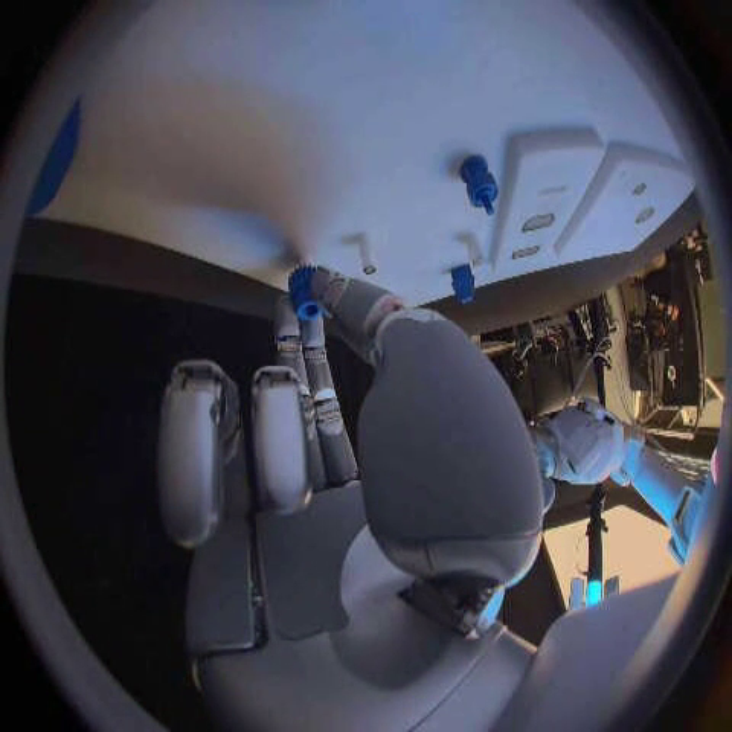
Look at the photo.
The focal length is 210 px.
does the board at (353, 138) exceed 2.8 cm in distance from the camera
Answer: Yes
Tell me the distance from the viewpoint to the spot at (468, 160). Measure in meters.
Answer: 0.066 m
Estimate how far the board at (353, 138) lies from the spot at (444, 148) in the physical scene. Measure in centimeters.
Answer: 3.8 cm
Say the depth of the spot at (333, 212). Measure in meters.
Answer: 0.091 m
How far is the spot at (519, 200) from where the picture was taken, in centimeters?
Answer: 7.7 cm
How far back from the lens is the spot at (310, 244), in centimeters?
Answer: 11.0 cm
